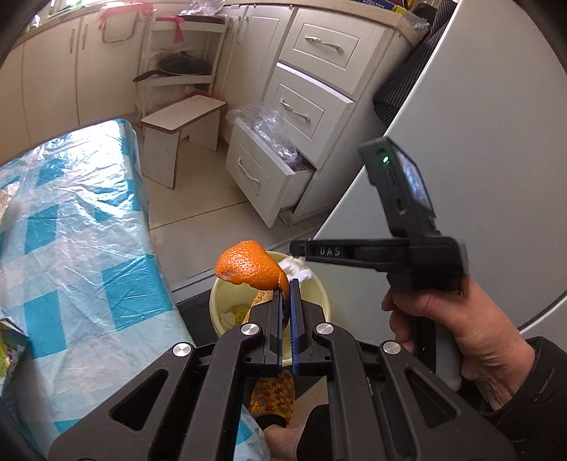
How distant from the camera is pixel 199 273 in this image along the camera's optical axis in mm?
601

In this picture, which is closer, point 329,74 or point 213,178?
point 329,74

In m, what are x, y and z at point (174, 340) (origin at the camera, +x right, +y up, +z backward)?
(-0.080, -0.081, -0.133)

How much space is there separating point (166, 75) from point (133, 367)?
109.7 centimetres

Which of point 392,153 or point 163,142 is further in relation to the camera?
point 163,142

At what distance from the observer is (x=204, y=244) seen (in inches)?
26.35

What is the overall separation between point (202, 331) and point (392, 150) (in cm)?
56.3

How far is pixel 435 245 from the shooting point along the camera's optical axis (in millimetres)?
102

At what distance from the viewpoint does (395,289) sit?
124mm

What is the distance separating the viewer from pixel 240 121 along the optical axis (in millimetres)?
648

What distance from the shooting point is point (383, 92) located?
409 millimetres

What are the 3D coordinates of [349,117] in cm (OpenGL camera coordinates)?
(16.9, 28.3, -47.5)

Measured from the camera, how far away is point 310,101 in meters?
0.526

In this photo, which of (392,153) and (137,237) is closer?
(392,153)

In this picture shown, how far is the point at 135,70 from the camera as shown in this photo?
697 mm

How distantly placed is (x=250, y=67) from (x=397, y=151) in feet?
2.591

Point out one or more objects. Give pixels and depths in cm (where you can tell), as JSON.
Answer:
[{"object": "tissue", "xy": [296, 270]}, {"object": "pale yellow bin", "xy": [319, 287], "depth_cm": 41.1}, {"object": "small white stool", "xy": [181, 131], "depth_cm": 63.0}, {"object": "bottom drawer", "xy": [262, 177], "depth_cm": 64.0}, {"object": "orange peel", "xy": [250, 267]}]

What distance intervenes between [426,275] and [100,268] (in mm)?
249
